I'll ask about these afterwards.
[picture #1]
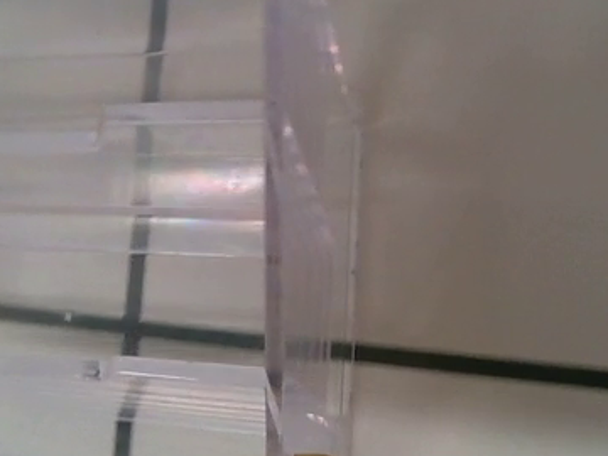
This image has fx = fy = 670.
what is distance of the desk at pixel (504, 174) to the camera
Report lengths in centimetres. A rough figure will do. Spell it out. thirteen centimetres
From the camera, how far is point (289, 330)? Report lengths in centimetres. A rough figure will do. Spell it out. thirteen centimetres
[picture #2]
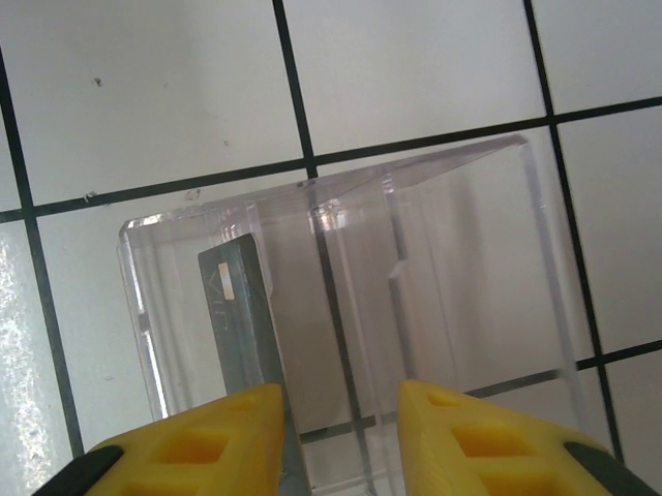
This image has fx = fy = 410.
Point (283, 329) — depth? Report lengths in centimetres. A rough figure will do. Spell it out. fifteen centimetres
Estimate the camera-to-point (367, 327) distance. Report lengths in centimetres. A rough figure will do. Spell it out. fifteen centimetres
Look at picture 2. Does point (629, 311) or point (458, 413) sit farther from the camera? point (629, 311)
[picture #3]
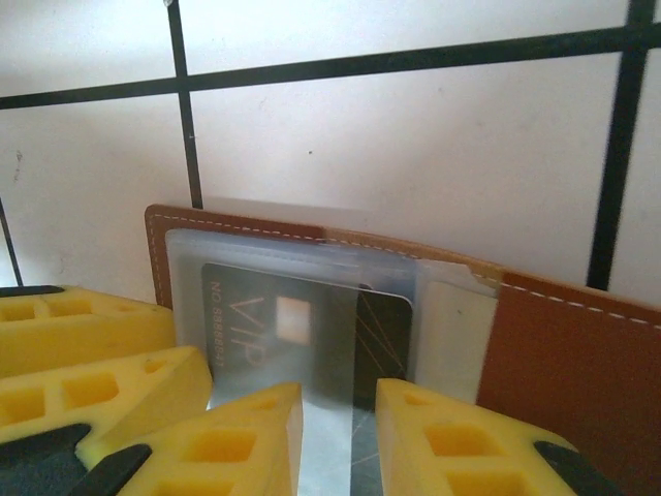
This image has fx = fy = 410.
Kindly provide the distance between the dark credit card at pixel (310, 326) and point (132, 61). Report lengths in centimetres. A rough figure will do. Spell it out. nine centimetres
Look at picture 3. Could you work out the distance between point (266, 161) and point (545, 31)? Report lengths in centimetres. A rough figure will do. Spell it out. seven centimetres
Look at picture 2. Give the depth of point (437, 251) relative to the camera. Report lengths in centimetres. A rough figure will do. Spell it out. sixteen centimetres
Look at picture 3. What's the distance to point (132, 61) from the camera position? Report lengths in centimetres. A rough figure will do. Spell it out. eleven centimetres
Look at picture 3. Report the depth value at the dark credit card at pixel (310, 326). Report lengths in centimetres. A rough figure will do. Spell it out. ten centimetres
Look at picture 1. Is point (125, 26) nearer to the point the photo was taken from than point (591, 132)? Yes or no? no
